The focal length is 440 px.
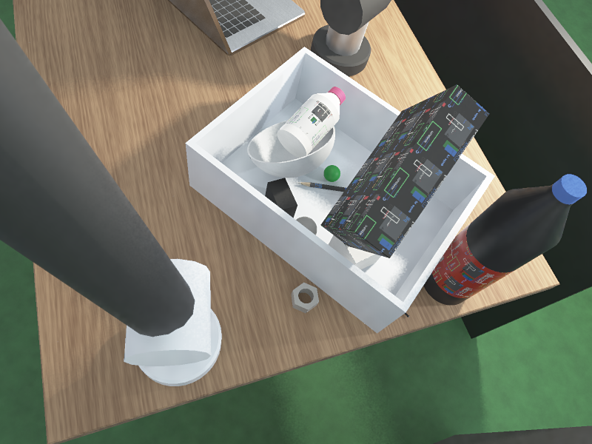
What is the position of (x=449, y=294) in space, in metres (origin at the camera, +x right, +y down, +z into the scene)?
(0.245, 0.117, 0.706)

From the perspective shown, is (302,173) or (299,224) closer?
(299,224)

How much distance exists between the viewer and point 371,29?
1031 mm

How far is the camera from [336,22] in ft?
2.79

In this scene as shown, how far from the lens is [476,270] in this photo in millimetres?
621

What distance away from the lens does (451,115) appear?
0.55 meters

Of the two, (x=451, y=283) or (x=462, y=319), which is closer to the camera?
(x=451, y=283)

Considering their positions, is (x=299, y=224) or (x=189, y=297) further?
(x=299, y=224)

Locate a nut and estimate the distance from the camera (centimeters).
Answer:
(307, 290), 69.9 centimeters

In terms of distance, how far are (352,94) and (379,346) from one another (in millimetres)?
844

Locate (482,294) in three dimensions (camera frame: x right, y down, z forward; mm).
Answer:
(320, 125, 760)

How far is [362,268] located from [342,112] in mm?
302

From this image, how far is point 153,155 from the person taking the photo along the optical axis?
2.567 ft

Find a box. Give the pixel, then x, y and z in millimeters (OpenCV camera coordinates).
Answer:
[405, 172], at (132, -61, 535)

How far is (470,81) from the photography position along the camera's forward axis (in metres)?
1.18

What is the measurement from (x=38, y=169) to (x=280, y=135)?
52.8cm

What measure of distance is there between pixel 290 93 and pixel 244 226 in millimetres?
291

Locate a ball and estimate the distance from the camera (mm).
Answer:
[331,173], 788 mm

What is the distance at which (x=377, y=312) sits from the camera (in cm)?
64.7

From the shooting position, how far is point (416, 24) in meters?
1.34

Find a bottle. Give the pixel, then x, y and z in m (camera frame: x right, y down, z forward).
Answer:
(504, 239), at (0.259, 0.022, 0.550)
